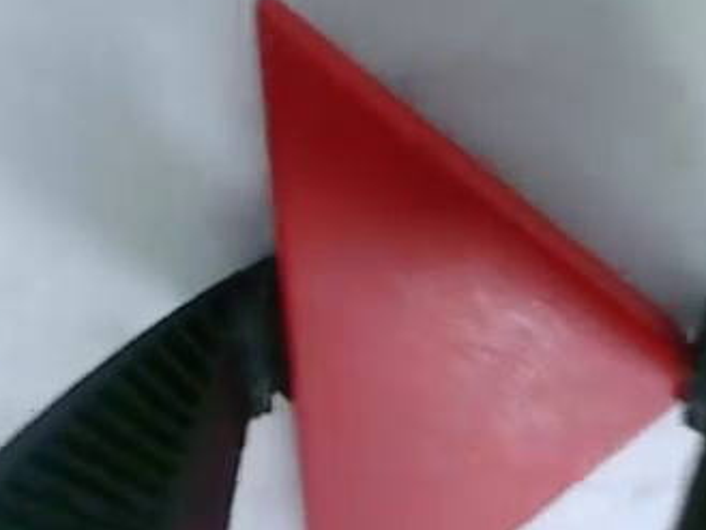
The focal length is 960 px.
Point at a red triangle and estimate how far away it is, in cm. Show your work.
Pixel: (475, 361)
Opposite edges: (288, 327), (633, 290)
Span in pixels = √((633 − 288)² + (327 − 290)²) = 347 px
Physical span ≈ 4.5 cm
Depth = focal length × physical span ÷ span in pixels = 960 × 4.5 ÷ 347 = 12.4 cm
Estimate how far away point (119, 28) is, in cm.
11.7
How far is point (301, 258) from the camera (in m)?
0.120
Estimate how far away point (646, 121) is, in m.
0.121
